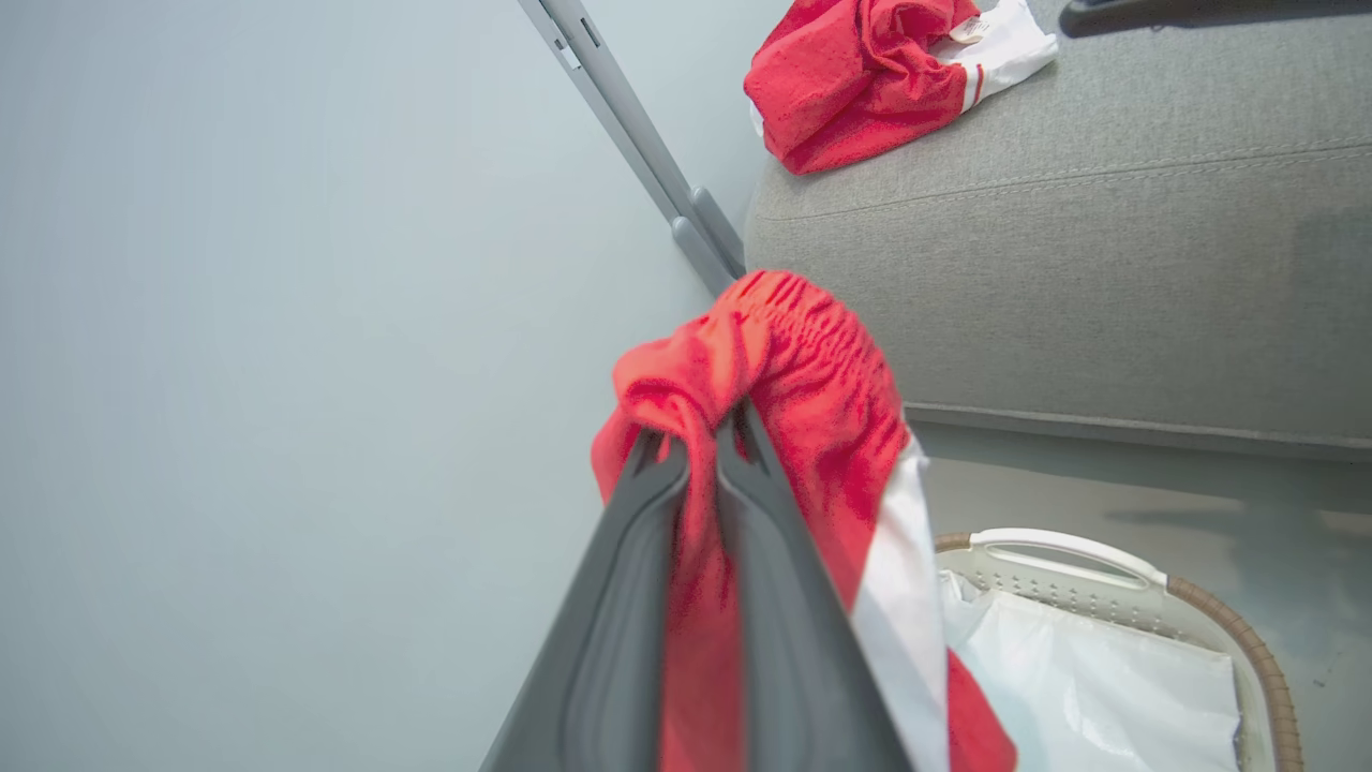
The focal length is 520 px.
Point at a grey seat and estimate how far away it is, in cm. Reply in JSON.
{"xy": [1071, 248], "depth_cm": 32.5}
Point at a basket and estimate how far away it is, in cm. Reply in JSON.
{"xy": [1071, 547], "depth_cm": 32.9}
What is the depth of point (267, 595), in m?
0.398
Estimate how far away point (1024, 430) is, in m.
0.495
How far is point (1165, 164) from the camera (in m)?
0.286
